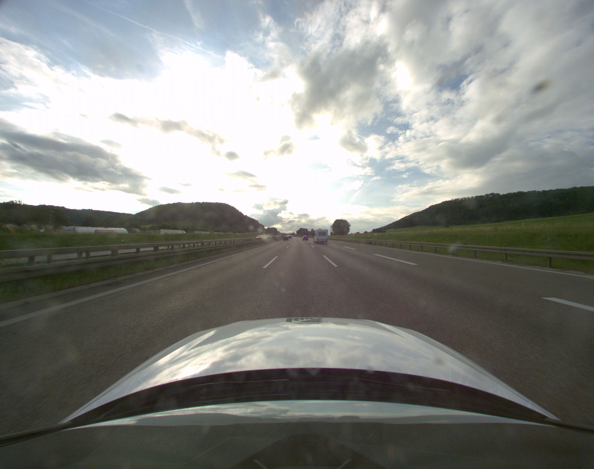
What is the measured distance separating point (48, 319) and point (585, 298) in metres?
11.1

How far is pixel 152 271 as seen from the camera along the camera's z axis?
9829 millimetres

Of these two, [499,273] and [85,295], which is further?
[499,273]

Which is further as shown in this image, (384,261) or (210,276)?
(384,261)

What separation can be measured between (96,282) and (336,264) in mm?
9302

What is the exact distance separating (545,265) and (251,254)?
17.3 metres

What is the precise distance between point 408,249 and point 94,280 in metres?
22.1

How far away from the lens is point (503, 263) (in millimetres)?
10680

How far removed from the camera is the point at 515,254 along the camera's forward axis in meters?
12.9

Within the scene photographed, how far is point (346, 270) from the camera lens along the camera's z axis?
9.35 meters

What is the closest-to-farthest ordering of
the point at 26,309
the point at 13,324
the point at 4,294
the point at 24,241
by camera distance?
the point at 13,324 < the point at 26,309 < the point at 4,294 < the point at 24,241

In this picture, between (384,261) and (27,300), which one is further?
(384,261)

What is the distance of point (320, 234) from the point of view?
1466 inches

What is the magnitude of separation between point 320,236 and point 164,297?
32.2 meters

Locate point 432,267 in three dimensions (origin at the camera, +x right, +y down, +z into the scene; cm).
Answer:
(574, 148, 973)

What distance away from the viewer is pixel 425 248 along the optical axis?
72.2ft

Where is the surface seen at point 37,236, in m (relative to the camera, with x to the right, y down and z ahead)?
(-29.31, 0.42, 24.71)

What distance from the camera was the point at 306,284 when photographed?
6.83m

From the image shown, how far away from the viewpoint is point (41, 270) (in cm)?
607

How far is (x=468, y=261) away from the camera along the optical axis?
11.3 metres

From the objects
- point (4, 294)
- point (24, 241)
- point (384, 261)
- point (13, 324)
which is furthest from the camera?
point (24, 241)

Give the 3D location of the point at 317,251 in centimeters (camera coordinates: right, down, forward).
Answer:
(153, 164, 2046)

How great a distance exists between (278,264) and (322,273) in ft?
12.0
